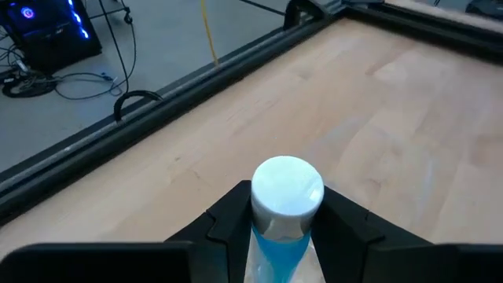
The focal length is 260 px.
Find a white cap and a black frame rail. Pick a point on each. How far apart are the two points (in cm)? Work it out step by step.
White cap: at (287, 181), depth: about 8.7 cm
Black frame rail: at (37, 183), depth: about 20.3 cm
Gap across the image: about 18.7 cm
Depth gap = 20.3 - 8.7 = 11.6 cm
Distance = sqrt(gap across the image^2 + depth gap^2) = sqrt(18.7^2 + 11.6^2) = 22.0 cm
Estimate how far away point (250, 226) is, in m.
0.095
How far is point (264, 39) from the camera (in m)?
2.141
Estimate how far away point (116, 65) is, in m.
1.880
